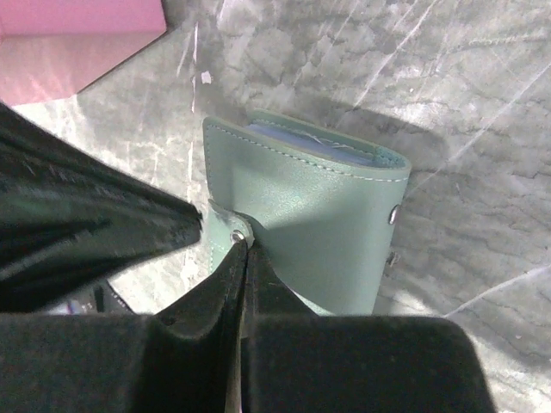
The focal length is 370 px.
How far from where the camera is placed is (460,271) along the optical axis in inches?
4.85

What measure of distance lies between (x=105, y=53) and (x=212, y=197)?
96mm

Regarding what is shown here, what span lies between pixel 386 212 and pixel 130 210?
0.082m

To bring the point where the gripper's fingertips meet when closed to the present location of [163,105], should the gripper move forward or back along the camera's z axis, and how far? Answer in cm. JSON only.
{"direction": "forward", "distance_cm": 5.4}

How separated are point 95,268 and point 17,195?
0.045 meters

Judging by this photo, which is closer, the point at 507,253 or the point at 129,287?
the point at 507,253

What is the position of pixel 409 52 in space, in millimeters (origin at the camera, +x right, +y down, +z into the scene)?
(39, -45, 110)

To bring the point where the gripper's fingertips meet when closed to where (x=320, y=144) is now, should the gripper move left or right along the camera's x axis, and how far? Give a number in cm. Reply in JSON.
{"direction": "right", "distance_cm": 2.6}

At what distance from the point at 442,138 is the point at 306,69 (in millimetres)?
53

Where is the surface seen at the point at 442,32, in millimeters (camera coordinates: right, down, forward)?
(45, -48, 102)

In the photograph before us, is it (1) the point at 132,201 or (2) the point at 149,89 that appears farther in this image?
(2) the point at 149,89

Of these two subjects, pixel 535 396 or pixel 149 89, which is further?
pixel 149 89

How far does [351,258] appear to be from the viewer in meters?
0.123

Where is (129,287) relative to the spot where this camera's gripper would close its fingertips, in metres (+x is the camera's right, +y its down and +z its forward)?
(-0.127, 0.058, 0.196)

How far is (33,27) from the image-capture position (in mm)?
130

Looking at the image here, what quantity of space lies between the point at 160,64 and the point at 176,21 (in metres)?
0.027

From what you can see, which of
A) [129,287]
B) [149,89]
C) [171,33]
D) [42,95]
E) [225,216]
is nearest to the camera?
[225,216]

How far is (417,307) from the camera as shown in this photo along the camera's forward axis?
13.9cm

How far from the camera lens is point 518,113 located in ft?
0.320

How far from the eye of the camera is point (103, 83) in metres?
0.239

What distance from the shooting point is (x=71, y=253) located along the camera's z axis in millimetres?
123

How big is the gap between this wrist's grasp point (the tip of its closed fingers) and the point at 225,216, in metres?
0.017

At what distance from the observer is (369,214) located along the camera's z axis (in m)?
0.114

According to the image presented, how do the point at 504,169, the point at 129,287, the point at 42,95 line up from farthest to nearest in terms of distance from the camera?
the point at 129,287
the point at 42,95
the point at 504,169

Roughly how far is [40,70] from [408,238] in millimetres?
186

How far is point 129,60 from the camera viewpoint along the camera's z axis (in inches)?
8.26

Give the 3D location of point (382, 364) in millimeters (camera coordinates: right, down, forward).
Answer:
(9, 13, 31)
